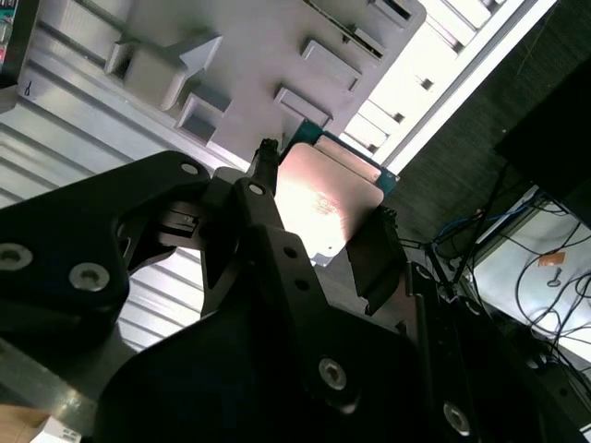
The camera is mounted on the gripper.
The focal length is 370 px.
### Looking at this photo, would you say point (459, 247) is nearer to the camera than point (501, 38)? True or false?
false

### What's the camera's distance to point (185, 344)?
0.064m

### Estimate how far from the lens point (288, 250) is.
0.088m

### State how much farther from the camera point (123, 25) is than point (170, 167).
0.223m

